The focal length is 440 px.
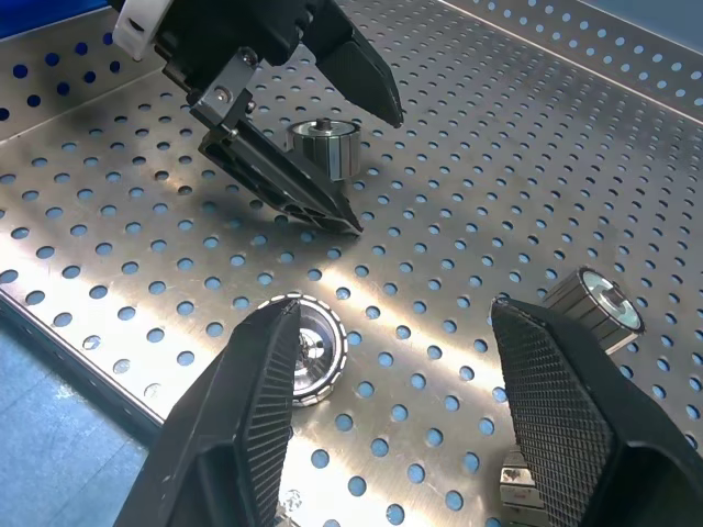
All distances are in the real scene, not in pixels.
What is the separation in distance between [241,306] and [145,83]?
163 millimetres

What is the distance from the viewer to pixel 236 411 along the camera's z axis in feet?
0.216

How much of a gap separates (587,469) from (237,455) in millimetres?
52

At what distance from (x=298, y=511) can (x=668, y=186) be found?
326 mm

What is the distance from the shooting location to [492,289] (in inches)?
8.65

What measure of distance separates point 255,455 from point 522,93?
1.175 feet

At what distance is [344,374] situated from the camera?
18.0cm

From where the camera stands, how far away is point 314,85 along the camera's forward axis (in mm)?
292

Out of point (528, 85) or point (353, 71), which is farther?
point (528, 85)

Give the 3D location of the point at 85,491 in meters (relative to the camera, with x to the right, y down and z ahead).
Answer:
(-0.080, 0.071, 0.133)

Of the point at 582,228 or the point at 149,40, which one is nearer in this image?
the point at 149,40

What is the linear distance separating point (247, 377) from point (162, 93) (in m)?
0.239

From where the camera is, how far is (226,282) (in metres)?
0.193

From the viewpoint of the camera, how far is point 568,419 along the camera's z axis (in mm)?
70

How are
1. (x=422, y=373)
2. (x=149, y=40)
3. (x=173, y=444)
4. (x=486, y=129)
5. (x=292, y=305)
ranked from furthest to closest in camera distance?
(x=486, y=129), (x=422, y=373), (x=149, y=40), (x=292, y=305), (x=173, y=444)

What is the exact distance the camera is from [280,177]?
0.187 meters

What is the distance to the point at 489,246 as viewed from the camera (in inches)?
9.33

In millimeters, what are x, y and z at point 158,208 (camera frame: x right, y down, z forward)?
(-90, -26, 209)

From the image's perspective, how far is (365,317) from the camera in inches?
7.68

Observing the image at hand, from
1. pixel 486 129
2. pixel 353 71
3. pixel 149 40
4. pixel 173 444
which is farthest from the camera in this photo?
pixel 486 129

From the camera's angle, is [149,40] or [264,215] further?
[264,215]

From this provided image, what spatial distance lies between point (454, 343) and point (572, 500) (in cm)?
13.0

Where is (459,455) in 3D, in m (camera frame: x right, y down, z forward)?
(0.044, 0.075, 0.169)
